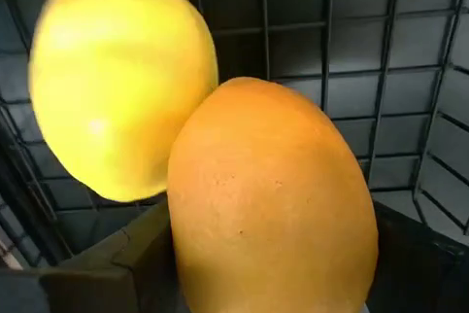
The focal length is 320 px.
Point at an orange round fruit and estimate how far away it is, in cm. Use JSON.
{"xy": [271, 210], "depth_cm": 6.6}
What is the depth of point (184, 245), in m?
0.073
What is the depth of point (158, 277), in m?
0.075
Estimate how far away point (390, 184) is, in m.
0.181
